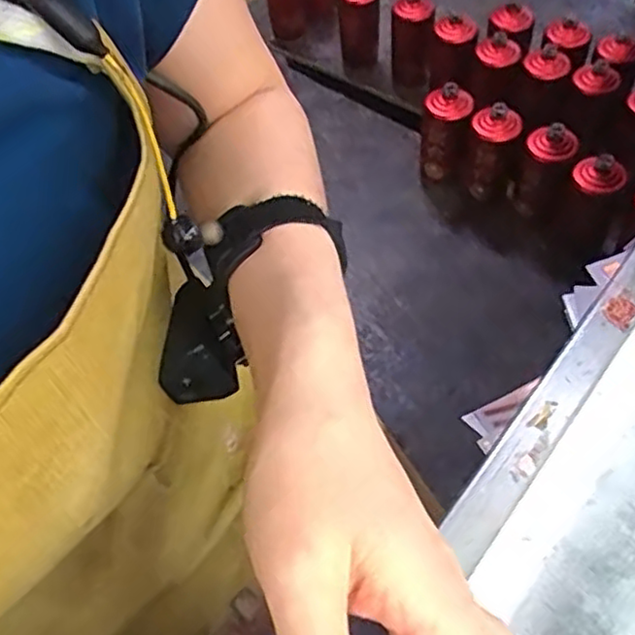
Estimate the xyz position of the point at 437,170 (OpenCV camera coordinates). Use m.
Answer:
(0.212, -0.260, 1.201)

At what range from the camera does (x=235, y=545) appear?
0.395 meters

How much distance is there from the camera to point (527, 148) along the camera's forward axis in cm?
108.4

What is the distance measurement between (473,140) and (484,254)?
194 mm

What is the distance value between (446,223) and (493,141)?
17.2 centimetres

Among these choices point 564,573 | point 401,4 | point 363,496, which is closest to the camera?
point 363,496

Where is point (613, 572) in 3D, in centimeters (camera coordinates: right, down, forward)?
(13.0, 11.2, 29.9)

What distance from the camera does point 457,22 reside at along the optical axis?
124.7 centimetres

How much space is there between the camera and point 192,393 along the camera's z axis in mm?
319

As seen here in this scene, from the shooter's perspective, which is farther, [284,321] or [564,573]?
[564,573]

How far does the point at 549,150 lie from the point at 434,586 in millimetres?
993

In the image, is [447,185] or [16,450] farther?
[447,185]

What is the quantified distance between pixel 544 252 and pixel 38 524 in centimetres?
104.1

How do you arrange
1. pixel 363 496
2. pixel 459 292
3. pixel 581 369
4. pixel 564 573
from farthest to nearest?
pixel 459 292 → pixel 581 369 → pixel 564 573 → pixel 363 496

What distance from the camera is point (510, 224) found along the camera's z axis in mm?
1137

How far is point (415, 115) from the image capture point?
4.598ft

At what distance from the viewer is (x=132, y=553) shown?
12.40 inches

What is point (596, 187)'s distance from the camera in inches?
40.28

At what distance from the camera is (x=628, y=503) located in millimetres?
316

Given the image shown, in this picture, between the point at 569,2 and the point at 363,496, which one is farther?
the point at 569,2

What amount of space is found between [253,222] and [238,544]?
19.9 cm

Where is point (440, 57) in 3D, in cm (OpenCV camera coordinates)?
(23.6, -49.8, 130.5)

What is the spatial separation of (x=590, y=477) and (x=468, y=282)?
867 millimetres
